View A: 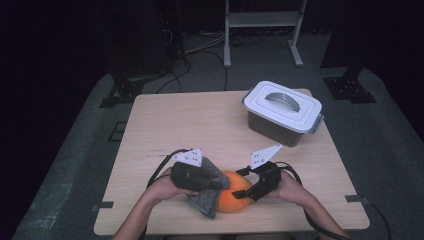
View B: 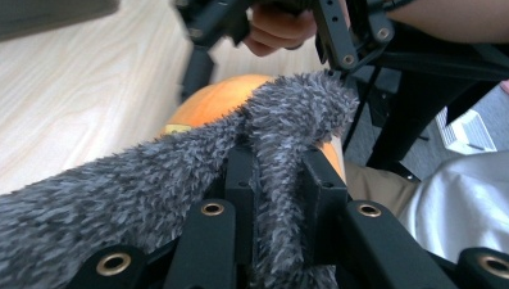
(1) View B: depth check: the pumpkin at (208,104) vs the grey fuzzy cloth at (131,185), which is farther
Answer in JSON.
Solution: {"answer": "pumpkin"}
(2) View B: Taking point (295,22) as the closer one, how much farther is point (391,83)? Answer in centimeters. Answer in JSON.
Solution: {"answer_cm": 128.2}
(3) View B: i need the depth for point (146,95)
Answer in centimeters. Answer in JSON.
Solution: {"answer_cm": 26.5}
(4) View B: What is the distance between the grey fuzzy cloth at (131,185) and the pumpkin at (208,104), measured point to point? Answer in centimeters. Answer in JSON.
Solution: {"answer_cm": 5.8}
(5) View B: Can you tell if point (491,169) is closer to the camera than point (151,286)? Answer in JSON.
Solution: {"answer": false}
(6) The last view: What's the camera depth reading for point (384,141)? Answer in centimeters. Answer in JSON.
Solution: {"answer_cm": 51.5}
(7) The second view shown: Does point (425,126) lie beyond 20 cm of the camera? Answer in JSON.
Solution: {"answer": true}
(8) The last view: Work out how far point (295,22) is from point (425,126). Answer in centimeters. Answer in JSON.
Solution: {"answer_cm": 38.1}
